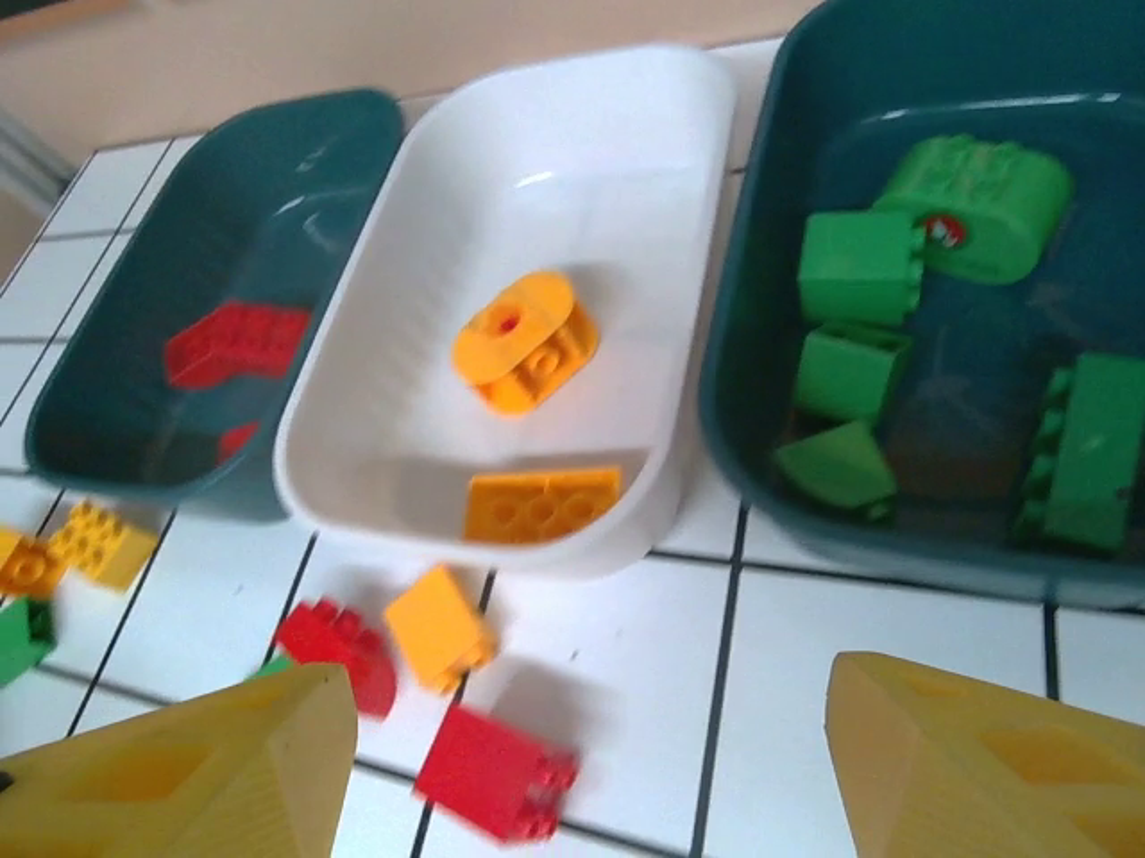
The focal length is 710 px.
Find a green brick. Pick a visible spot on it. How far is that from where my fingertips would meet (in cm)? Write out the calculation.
Where the fingertips would meet: pixel (587, 697), depth ≈ 9.3 cm
Green brick: pixel (852, 365), depth ≈ 25.1 cm
Forward = object depth - fingertip depth = 25.1 - 9.3 = 15.8 cm
Right of the fingertips ≈ 9.8 cm
Down from the fingertips ≈ -6.0 cm
Straight-line distance = √(forward² + right² + down²) = √(15.8² + 9.8² + (-6.0)²) = 19.5 cm
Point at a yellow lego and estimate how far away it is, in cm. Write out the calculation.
Location: (523, 347)
Edges: (473, 389), (577, 299)
Span in the image = √((577 - 473)² + (389 - 299)²) = 138 px
Actual span ≈ 5.9 cm
Distance from the camera = focal length × actual span / span in the image = 710 × 5.9 / 138 = 30.4 cm
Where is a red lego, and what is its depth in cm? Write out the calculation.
Location: (487, 769)
Edges: (430, 753), (556, 804)
Span in the image = √((556 - 430)² + (804 - 753)²) = 136 px
Actual span ≈ 4.7 cm
Distance from the camera = focal length × actual span / span in the image = 710 × 4.7 / 136 = 24.5 cm
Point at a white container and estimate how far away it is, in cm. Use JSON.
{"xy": [578, 165], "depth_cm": 37.6}
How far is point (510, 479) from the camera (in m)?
0.285
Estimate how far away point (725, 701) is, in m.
0.244
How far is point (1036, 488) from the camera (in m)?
0.218
